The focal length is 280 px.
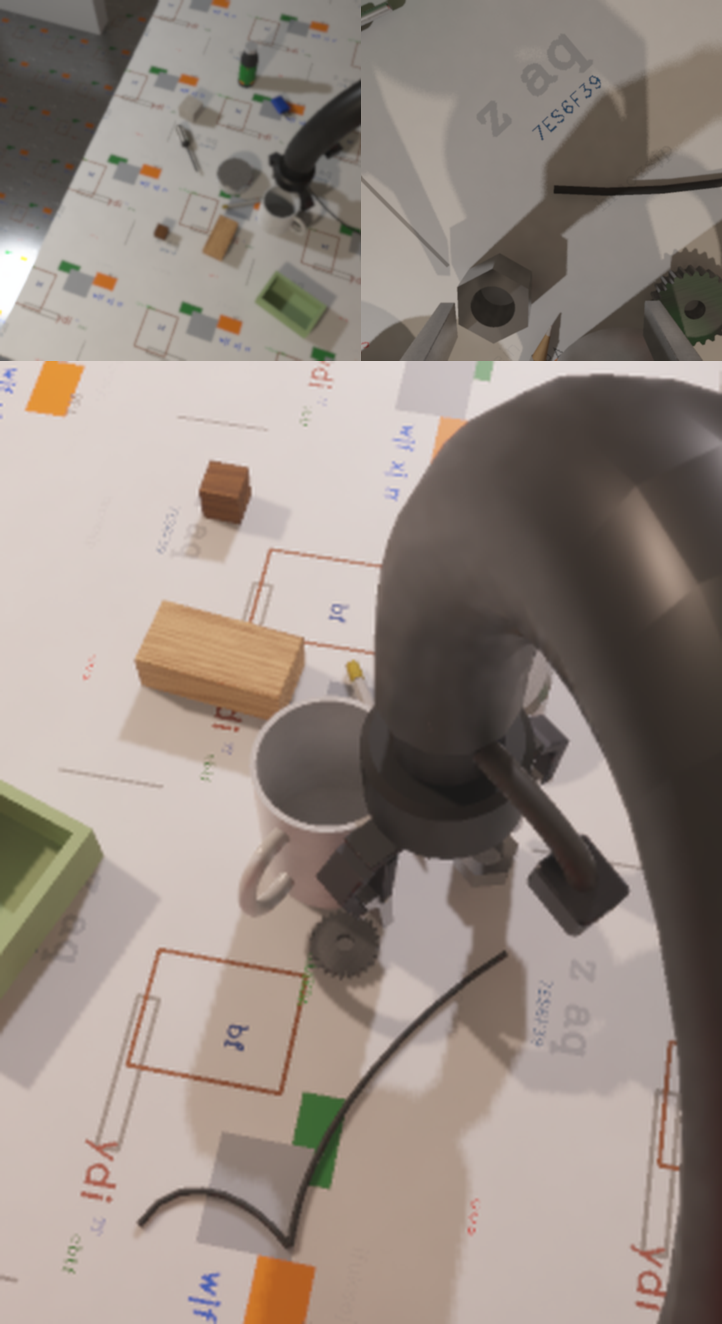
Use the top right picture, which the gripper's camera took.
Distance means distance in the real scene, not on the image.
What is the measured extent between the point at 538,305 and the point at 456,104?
107mm

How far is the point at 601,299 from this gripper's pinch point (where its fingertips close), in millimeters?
30

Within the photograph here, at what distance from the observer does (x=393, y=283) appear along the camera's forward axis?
14.9 centimetres

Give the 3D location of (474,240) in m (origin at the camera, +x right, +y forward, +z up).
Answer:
(-0.033, 0.143, -0.030)

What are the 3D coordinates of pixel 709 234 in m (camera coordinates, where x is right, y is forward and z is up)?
(0.081, 0.136, -0.026)

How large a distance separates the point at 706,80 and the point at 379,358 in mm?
216

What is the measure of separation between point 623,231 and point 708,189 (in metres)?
0.04

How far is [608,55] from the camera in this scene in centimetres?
12.5

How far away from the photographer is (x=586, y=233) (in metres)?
0.14

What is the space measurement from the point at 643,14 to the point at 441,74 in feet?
0.30

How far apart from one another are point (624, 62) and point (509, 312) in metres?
0.13

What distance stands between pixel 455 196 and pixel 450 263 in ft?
0.11

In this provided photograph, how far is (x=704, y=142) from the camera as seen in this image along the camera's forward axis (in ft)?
0.42

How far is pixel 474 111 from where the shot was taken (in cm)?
13.3

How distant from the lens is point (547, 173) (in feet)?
0.44

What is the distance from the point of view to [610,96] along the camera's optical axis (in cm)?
12.8

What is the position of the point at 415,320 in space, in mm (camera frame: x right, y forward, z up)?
(-66, 152, -73)

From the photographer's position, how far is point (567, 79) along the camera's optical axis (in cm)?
12.8

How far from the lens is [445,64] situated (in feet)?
0.43
